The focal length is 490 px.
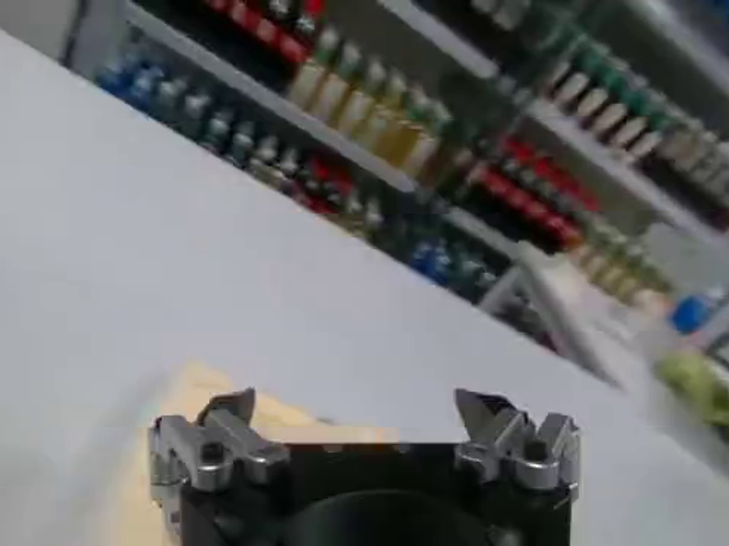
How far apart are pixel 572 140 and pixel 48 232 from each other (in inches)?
55.00

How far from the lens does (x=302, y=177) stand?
1.38m

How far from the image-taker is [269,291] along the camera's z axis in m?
0.44

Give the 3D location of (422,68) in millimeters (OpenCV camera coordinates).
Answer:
(179, -646, 1571)

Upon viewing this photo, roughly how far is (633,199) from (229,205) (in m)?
1.76

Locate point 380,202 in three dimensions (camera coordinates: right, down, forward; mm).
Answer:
(47, -221, 1550)

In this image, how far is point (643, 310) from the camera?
1.26 metres

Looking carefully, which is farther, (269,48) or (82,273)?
(269,48)

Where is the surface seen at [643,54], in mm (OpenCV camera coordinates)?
(839, -662, 1542)

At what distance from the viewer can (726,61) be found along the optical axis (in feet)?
4.68

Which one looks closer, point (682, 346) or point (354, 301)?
point (354, 301)

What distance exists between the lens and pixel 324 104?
4.226 ft

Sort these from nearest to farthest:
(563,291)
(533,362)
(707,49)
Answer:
(533,362) < (563,291) < (707,49)

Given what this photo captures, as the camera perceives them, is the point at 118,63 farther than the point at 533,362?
Yes

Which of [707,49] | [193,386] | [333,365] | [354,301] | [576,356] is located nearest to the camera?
[193,386]

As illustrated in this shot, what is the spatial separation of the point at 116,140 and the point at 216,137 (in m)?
0.87

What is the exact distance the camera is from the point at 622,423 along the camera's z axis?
0.72 m

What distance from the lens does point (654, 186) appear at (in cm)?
153.8

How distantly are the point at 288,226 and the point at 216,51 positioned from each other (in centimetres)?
84.6

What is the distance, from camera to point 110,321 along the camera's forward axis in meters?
0.30

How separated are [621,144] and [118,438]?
5.112ft

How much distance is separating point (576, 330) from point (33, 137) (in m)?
0.97

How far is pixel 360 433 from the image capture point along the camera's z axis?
0.37 metres
